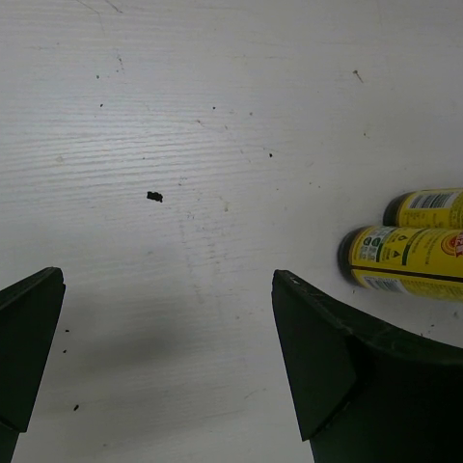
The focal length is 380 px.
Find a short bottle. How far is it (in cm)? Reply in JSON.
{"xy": [444, 264], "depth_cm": 18.9}
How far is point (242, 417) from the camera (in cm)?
25.7
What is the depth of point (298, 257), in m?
0.264
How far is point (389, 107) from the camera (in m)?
0.279
